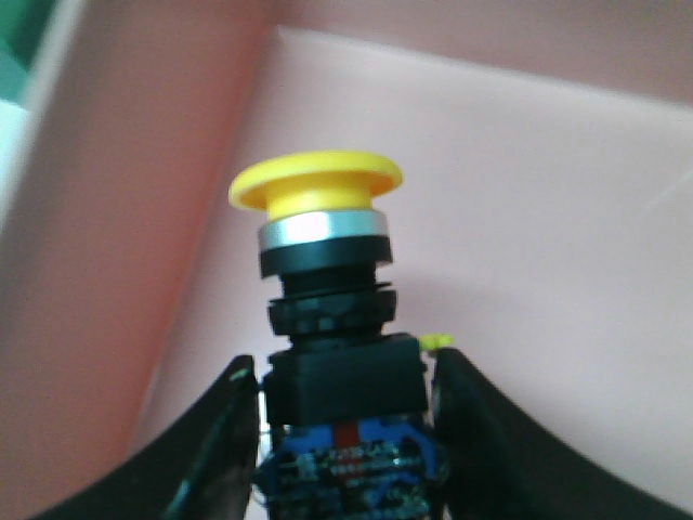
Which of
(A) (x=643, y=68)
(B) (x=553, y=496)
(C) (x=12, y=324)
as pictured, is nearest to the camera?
(B) (x=553, y=496)

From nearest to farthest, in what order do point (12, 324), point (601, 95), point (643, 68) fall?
point (12, 324) → point (643, 68) → point (601, 95)

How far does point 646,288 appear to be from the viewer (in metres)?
0.213

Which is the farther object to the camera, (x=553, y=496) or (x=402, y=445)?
(x=402, y=445)

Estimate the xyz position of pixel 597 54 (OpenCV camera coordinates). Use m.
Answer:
(0.098, -0.077, 0.214)

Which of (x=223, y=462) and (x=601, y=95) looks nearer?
(x=223, y=462)

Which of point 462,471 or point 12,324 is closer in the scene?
point 462,471

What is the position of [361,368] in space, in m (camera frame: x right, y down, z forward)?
(0.002, 0.021, 0.093)

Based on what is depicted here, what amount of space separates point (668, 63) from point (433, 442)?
198 mm

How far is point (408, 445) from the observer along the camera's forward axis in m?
0.091

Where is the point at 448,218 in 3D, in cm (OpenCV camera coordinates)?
(4.1, -1.3, 22.4)

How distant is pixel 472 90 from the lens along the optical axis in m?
0.240

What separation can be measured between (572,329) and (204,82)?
17.1 cm

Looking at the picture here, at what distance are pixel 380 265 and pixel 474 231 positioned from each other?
124 mm

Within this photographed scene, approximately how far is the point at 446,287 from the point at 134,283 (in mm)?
117

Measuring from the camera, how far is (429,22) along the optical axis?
0.220 m

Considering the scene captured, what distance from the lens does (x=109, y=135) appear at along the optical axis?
6.11 inches

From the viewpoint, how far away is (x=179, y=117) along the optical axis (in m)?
0.189

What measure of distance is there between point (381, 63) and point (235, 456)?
0.207 meters

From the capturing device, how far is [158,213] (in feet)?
0.617

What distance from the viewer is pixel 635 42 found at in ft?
0.666

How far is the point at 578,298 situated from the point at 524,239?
3.1 centimetres

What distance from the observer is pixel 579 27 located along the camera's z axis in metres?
0.203
